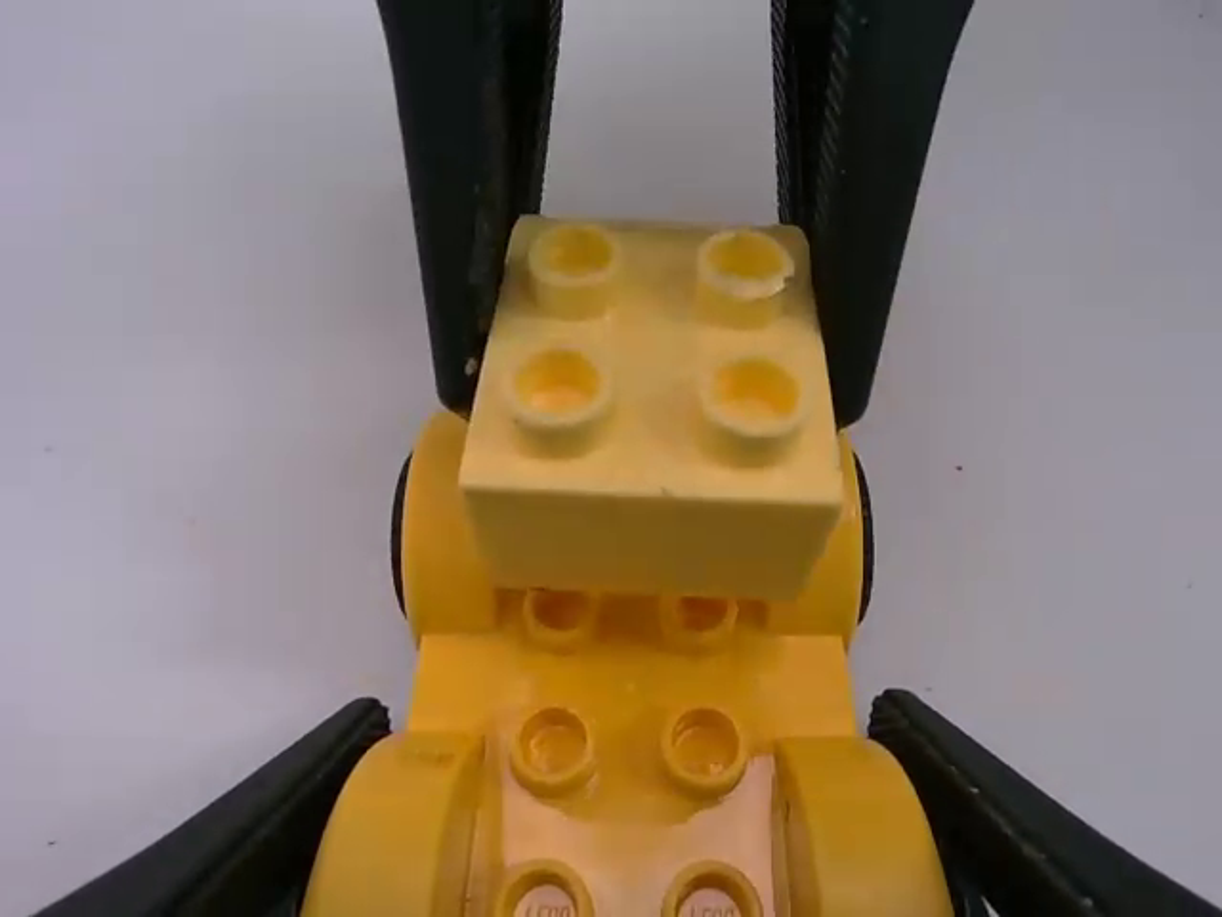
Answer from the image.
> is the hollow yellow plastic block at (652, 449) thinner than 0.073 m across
Yes
